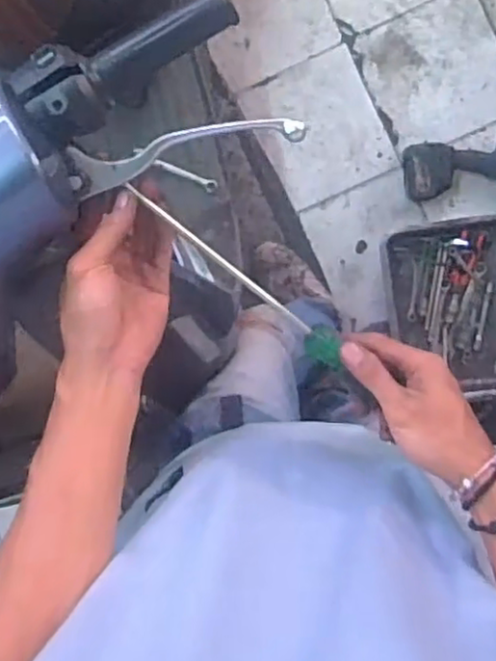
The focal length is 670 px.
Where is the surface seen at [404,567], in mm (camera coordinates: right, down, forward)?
(108, 154, 489)

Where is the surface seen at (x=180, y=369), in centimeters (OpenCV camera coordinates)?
(-8.4, 3.8, 88.5)

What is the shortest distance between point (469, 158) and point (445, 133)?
3.08 inches

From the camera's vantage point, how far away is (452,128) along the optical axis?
1.394 metres

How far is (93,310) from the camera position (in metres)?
0.483

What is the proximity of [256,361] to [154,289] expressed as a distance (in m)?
0.369

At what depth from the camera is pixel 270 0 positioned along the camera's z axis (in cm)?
139.5

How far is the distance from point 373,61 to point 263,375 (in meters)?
0.870

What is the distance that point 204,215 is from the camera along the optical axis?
3.930 feet

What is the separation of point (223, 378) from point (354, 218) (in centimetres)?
72.9

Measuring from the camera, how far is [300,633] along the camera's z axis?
39.6 centimetres

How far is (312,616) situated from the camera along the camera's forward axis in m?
0.410

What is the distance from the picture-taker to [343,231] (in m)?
1.469

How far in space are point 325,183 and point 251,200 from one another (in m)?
0.169

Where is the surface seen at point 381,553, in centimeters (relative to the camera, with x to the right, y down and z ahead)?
(9.6, 14.9, 50.1)

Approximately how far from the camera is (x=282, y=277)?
1.466m

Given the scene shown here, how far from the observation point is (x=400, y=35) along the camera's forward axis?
1.365 m
